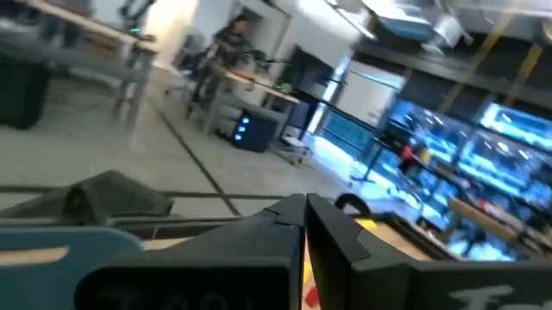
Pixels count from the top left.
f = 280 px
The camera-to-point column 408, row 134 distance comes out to 4.4 m.
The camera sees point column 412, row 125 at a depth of 4.4 m.
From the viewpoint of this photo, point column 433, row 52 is 4.4 m away.
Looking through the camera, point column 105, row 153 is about 2.2 m away.
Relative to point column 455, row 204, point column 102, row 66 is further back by 0.7 m.
